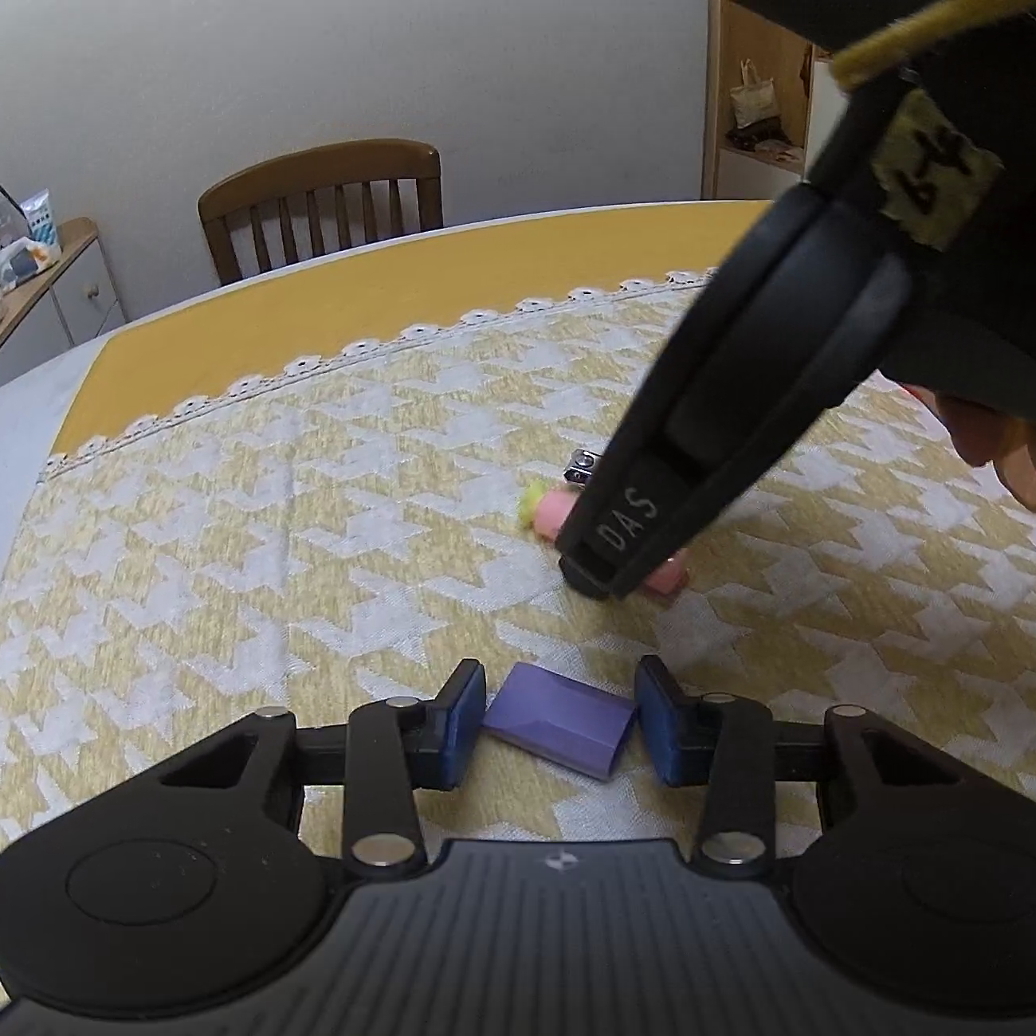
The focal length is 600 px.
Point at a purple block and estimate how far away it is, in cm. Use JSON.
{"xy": [546, 714], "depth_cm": 14.6}
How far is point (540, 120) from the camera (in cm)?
95.8
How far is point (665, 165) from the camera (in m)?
1.129
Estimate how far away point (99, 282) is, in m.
0.708
